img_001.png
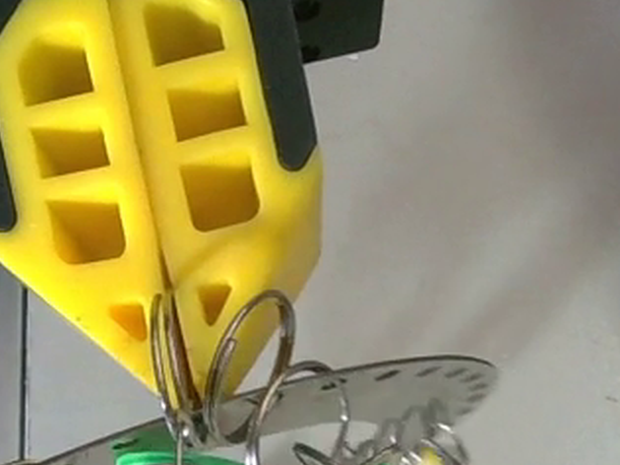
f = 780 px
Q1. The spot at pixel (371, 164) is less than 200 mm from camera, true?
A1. no

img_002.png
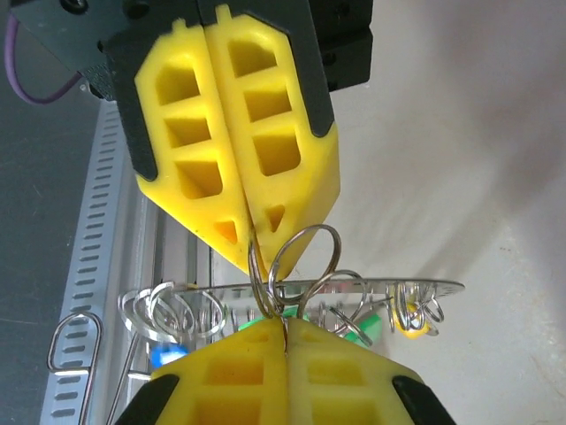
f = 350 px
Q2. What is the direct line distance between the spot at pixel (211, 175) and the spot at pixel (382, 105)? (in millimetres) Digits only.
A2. 291

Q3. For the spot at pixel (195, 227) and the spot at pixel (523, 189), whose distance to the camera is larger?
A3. spot at pixel (523, 189)

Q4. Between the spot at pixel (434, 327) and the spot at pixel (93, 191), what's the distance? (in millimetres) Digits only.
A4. 326

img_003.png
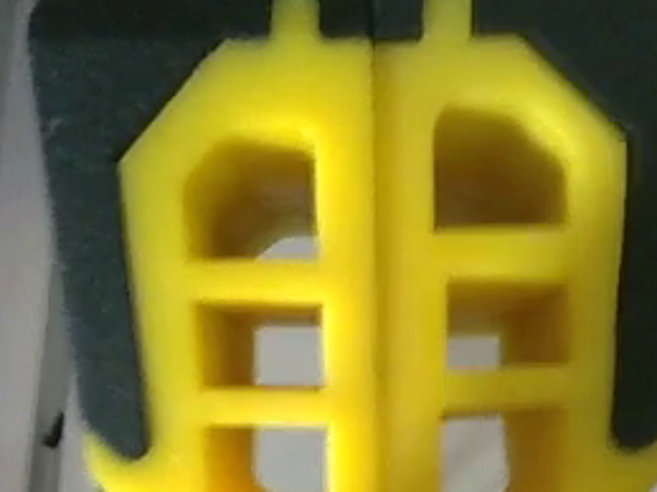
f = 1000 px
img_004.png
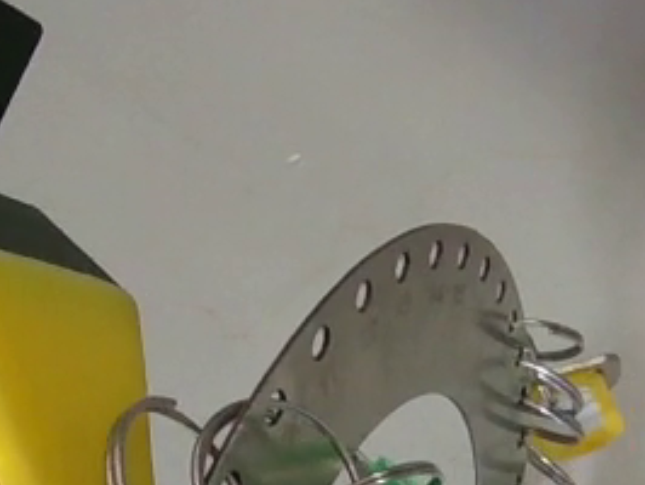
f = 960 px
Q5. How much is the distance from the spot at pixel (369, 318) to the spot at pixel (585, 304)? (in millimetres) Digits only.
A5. 187

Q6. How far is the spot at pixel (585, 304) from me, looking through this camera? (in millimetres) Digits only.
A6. 304

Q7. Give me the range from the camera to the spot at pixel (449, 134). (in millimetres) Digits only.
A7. 352

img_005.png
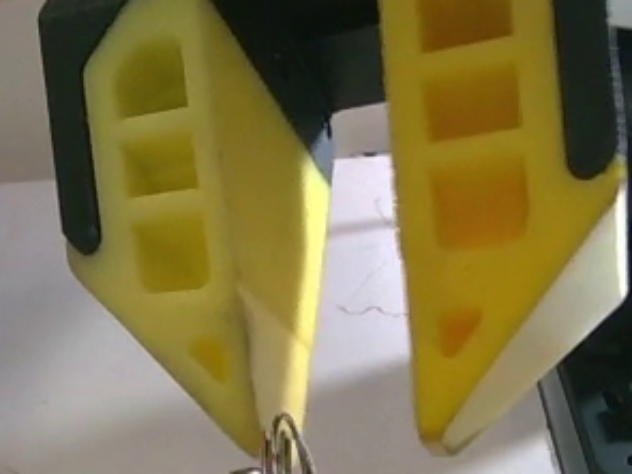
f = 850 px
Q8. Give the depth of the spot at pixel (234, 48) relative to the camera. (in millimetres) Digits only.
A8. 122

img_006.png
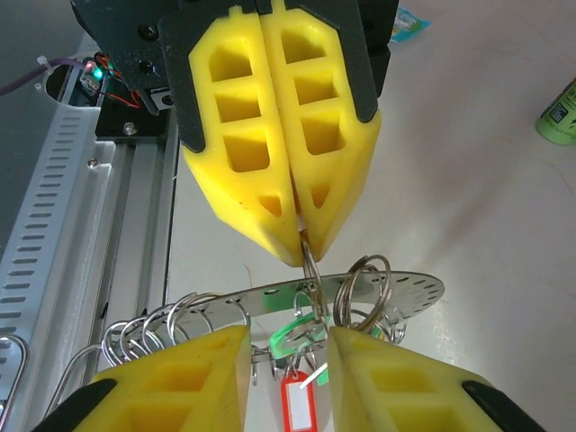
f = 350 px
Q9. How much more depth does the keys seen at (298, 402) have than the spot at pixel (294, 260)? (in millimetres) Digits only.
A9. 144

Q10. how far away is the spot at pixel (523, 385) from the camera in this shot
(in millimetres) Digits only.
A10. 263

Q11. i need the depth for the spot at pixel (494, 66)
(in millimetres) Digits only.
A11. 487

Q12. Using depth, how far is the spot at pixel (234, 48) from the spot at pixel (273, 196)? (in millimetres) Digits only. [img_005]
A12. 22

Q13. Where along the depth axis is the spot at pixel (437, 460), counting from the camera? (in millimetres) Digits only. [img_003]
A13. 82

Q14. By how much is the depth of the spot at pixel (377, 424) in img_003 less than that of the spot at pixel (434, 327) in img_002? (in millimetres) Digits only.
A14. 156

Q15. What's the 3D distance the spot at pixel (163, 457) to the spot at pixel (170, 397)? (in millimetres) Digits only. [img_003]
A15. 6

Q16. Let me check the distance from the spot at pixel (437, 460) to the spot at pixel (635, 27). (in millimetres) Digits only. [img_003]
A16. 37

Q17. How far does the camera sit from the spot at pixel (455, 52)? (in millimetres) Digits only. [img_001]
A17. 404

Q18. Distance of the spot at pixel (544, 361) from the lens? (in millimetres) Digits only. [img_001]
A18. 321

